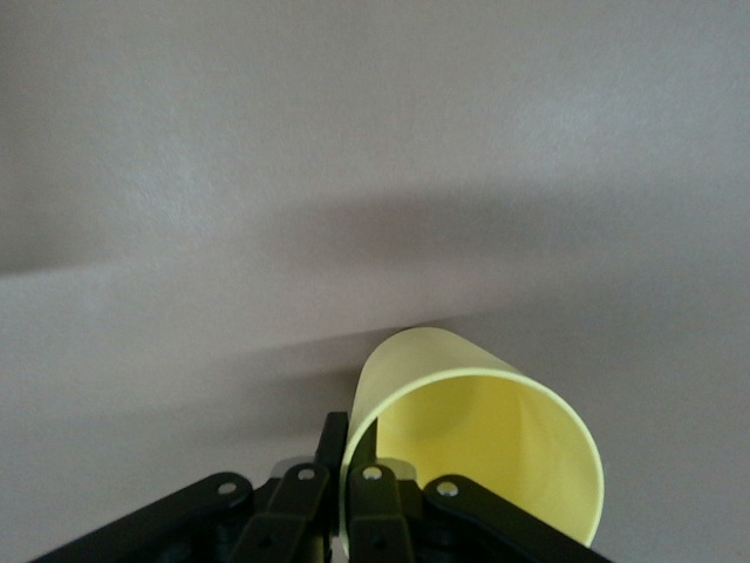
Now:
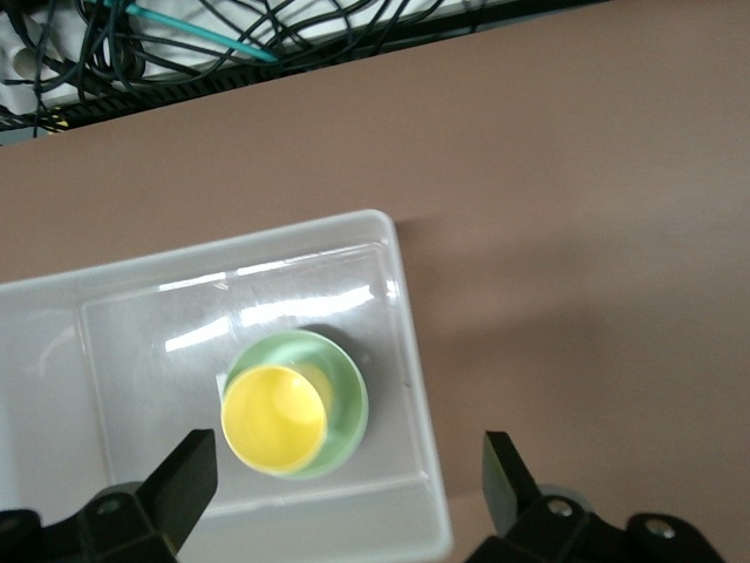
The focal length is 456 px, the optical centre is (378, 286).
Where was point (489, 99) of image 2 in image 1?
out of view
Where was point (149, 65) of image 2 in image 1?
out of view
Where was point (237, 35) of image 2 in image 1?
out of view
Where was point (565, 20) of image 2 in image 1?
out of view
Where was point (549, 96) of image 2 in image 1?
out of view
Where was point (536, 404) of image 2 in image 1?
[224, 74]
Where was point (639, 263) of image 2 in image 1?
out of view
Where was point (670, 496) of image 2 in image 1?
[476, 285]
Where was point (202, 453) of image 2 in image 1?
on the gripper
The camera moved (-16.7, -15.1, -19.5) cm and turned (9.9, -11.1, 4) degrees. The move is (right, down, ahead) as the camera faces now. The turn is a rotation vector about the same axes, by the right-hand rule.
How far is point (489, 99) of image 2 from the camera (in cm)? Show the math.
Match in image 1: out of view, so can't triangulate
Depth ≈ 40.0 cm
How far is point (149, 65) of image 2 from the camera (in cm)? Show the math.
Match in image 1: out of view, so can't triangulate
Depth ≈ 43.8 cm
